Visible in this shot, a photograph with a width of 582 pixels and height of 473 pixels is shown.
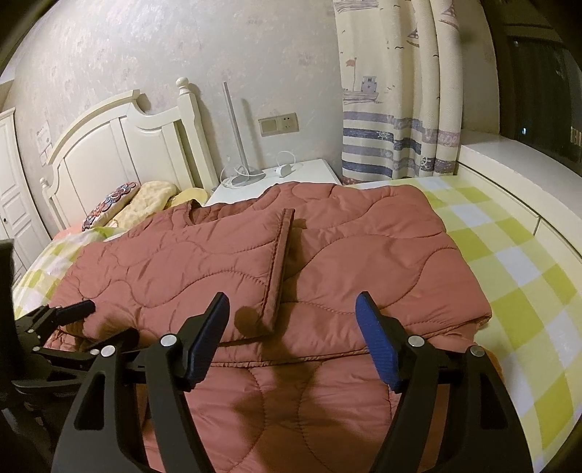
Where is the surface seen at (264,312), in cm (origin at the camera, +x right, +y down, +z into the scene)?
(-1.7, 4.5, 13.4)

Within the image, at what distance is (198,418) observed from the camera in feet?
0.318

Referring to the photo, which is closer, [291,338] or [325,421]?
[325,421]

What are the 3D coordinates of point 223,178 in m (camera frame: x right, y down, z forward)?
(-0.354, -0.327, 1.091)

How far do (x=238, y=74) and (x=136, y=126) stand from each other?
0.590 meters

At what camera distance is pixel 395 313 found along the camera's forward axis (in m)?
0.128

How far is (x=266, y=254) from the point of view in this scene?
0.170 meters

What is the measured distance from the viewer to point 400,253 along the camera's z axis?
0.544 ft

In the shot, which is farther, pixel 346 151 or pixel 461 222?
pixel 346 151

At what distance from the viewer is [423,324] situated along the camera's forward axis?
0.117 metres

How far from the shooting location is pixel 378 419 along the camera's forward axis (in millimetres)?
85

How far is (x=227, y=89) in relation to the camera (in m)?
0.819

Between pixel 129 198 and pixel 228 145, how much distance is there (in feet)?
1.825

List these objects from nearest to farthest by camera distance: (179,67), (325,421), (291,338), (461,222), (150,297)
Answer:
1. (325,421)
2. (291,338)
3. (150,297)
4. (461,222)
5. (179,67)

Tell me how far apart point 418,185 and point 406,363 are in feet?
1.194

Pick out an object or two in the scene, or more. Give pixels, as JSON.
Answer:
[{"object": "bed", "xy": [509, 277]}]

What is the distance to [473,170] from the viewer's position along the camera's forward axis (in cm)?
31.3

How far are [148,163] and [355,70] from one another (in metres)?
1.075
